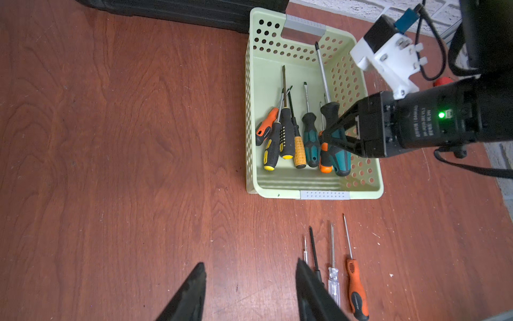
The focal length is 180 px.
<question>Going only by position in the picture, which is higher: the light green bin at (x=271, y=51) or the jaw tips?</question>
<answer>the light green bin at (x=271, y=51)</answer>
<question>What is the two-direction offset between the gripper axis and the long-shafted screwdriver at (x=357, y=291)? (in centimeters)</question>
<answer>17.1 centimeters right / 22.3 centimeters down</answer>
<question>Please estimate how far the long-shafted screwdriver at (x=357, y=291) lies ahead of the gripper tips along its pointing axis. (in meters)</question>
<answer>0.112 meters</answer>
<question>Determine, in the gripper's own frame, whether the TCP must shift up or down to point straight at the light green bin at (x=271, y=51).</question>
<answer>up</answer>
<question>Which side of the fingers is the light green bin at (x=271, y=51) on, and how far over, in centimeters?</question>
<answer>3.8 centimeters right</answer>
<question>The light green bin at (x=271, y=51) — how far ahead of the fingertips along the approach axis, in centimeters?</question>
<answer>37.1 centimeters</answer>
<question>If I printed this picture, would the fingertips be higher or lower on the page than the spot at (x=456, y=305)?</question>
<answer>higher</answer>
